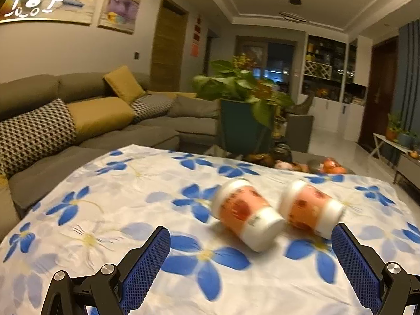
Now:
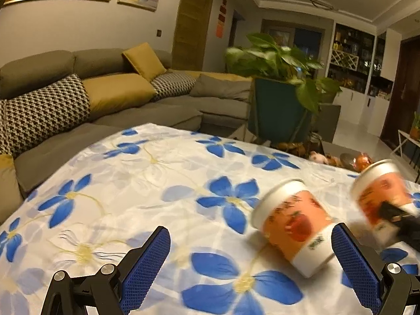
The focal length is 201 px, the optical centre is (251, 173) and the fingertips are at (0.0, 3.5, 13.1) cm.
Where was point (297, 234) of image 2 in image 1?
[240, 215]
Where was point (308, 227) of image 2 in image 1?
[248, 209]
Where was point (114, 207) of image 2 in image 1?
[110, 208]
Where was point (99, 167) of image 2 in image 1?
[95, 181]
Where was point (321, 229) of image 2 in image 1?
[258, 210]
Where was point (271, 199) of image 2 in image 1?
[222, 193]
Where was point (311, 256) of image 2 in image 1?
[254, 232]
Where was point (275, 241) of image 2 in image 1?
[229, 224]
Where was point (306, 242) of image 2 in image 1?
[246, 220]
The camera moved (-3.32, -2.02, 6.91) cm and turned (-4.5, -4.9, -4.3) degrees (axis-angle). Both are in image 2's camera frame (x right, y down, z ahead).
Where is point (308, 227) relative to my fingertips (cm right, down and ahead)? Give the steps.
Same point in image 1: (248, 209)
Lens distortion: too large to triangulate
Estimated depth ~ 15.3 cm
Right of the camera ~ 4.6 cm
Down from the camera ~ 4.3 cm
From the fingertips = (right, down, depth) - fingertips = (4.6, 4.3, 15.3) - (0.0, 3.5, 13.1) = (4.6, 0.8, 2.2) cm
If I closed now, would that point be between the fingertips? no
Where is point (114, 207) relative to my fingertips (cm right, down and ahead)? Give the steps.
Same point in image 1: (110, 208)
Lens distortion: large, but it mostly cancels out here
Corrected for the turn = (110, 208) rotated by (4.5, 4.9, 4.3) degrees = (134, 181)
Parallax in y = 181 - 207 = -26 px
Pixels from centre = 181 - 173 = 8 px
Depth = (focal length * move down - pixels from centre * move ahead) / parallax = (201 * (-2.02) - 8 * 6.91) / (-26) = (-406.02 - 55.28) / (-26) = -461.3 / (-26) = 17.7 cm
Right of the camera ~ -14.8 cm
Down from the camera ~ 3.7 cm
From the fingertips = (right, down, depth) - fingertips = (-14.8, 3.7, 17.7) - (0.0, 3.5, 13.1) = (-14.8, 0.2, 4.6) cm
If I closed now, would that point be between the fingertips? no
